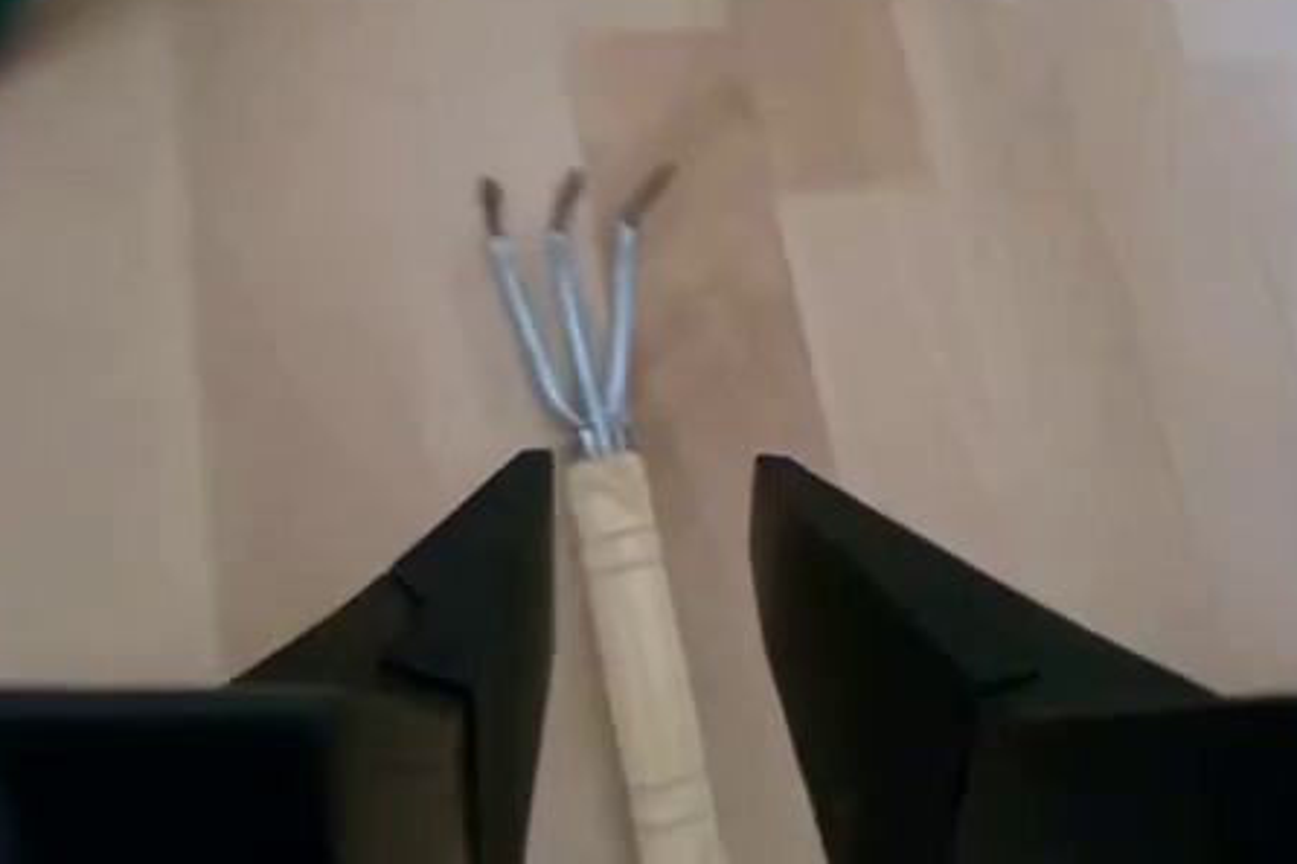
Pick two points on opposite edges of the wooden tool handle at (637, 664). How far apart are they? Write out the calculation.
True span ≈ 1.7 cm
Edge pixels: (605, 671), (682, 655)
Apparent span = √((682 − 605)² + (671 − 655)²) = 79 px
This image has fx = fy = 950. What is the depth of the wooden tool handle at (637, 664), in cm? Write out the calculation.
Depth = focal length × true span / apparent span = 950 × 1.7 / 79 = 20.4 cm
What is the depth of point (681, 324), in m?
0.223
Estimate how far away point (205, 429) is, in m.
0.197
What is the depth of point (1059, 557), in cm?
22.7
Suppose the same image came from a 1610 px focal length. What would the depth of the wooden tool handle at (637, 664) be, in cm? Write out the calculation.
Depth = focal length × true span / apparent span = 1610 × 1.7 / 79 = 34.6 cm
